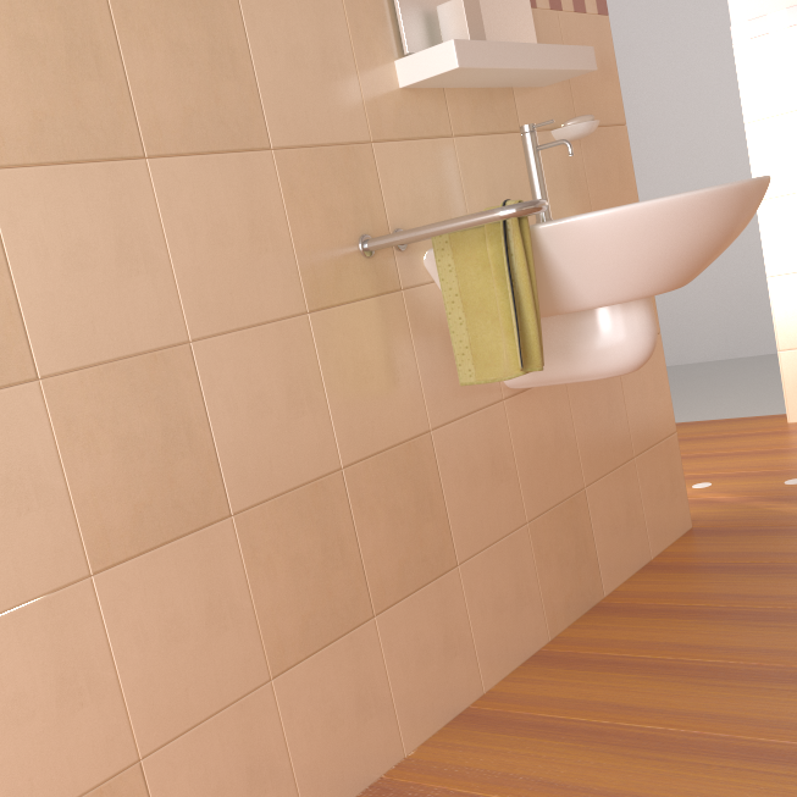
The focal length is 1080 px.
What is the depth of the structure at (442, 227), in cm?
184.4
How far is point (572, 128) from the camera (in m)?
2.44
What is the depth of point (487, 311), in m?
1.86
